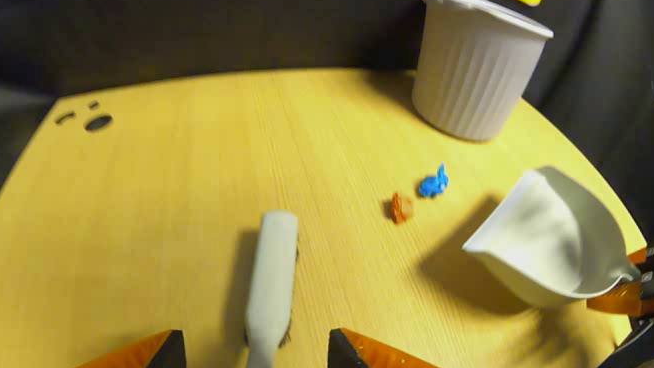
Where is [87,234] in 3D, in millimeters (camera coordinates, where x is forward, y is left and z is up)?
(278, 262, -65)

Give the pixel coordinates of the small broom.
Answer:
[266, 304]

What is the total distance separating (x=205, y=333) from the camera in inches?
9.24

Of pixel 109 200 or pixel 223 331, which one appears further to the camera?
pixel 109 200

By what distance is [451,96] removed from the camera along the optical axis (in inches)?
16.51

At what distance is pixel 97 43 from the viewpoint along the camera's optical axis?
1.081ft

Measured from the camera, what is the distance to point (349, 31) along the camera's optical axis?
0.453 m

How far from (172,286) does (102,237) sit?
0.110 meters

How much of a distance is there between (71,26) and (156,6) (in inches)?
5.14

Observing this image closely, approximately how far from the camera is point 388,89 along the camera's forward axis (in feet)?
1.763

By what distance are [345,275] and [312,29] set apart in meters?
0.389

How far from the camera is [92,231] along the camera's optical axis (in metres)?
0.282

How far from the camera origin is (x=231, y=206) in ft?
1.116

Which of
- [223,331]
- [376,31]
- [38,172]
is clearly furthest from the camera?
[376,31]

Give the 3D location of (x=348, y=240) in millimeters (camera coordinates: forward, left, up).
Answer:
(331, -24, -67)

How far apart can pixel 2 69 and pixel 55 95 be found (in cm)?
12.0

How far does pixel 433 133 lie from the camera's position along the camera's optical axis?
18.49 inches

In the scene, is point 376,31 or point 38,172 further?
point 376,31
